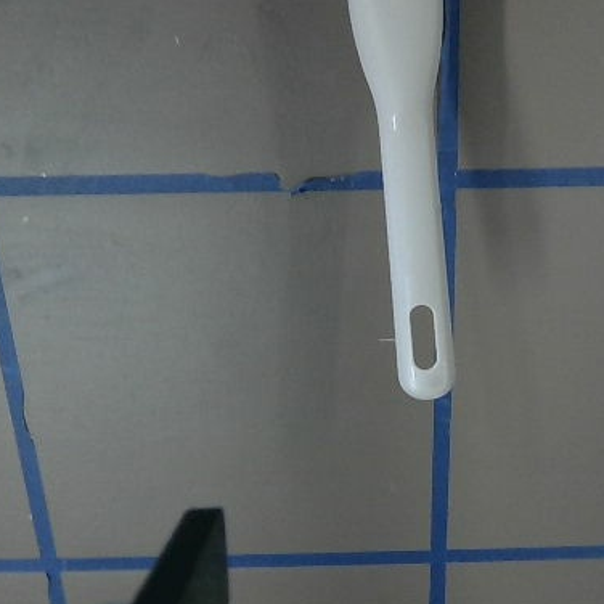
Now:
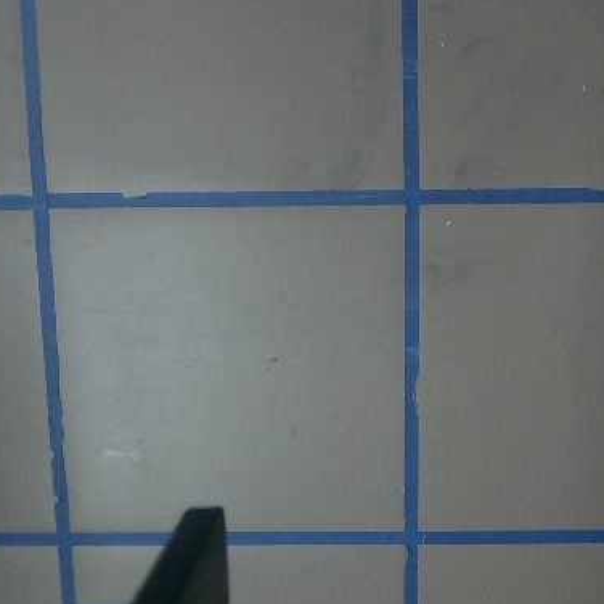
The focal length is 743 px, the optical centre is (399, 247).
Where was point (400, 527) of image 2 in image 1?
[35, 555]
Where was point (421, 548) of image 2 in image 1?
[64, 575]
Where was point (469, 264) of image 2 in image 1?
[62, 268]
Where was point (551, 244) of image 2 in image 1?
[164, 244]
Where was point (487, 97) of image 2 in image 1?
[47, 53]
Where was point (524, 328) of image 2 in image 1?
[144, 343]
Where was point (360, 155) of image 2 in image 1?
out of view
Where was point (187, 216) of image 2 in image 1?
out of view
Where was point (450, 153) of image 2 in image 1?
[11, 129]
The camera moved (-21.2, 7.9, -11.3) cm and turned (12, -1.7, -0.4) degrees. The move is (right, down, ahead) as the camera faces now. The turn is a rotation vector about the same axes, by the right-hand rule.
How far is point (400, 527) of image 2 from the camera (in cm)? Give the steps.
Match in image 1: (35, 555)
Lens distortion: small
Without the rotation = (35, 555) rotated by (-12, 1.7, 0.4) degrees = (18, 748)
Shift in x = 18 - 400 = -382 px
Pixels from centre = 18 - 399 = -381 px
Depth = (focal length * move right - pixels from centre * move ahead) / shift = (743 * (-21.2) - (-381) * (-11.3)) / (-382) = (-15751.6 - 4305.3) / (-382) = -20056.9 / (-382) = 52.5 cm
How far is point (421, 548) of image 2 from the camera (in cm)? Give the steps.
Match in image 1: (64, 575)
Lens distortion: small
Without the rotation = (64, 575) rotated by (-12, 1.7, 0.4) degrees = (47, 774)
Shift in x = 47 - 421 = -374 px
Pixels from centre = 47 - 399 = -352 px
Depth = (focal length * move right - pixels from centre * move ahead) / shift = (743 * (-21.2) - (-352) * (-11.3)) / (-374) = (-15751.6 - 3977.6) / (-374) = -19729.2 / (-374) = 52.8 cm
